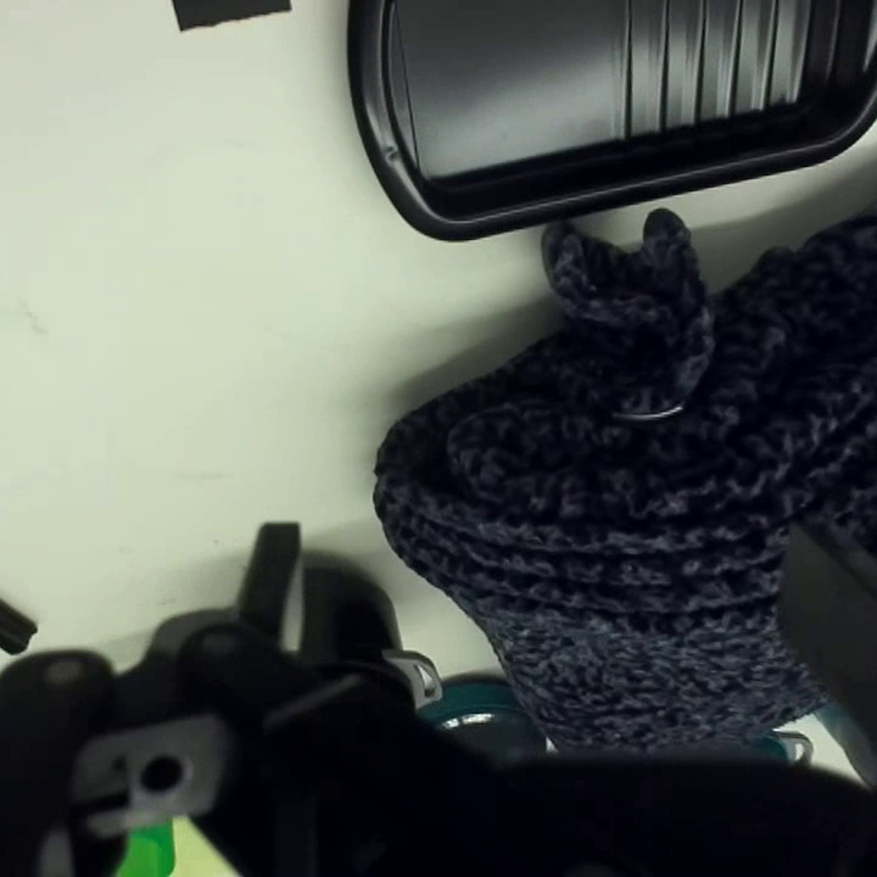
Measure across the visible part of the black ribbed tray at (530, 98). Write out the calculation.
True span ≈ 24.6 cm
Edges: (356, 120), (875, 120)
Span in the image = 875 − 356 = 519 px
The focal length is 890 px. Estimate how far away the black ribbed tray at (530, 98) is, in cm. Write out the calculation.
Depth = focal length × true span / span in the image = 890 × 24.6 / 519 = 42.2 cm
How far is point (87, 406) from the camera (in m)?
0.498
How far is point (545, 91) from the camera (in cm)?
42.2
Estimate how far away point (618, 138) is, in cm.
43.9
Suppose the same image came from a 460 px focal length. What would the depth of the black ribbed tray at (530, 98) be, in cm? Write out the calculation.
Depth = focal length × true span / span in the image = 460 × 24.6 / 519 = 21.8 cm
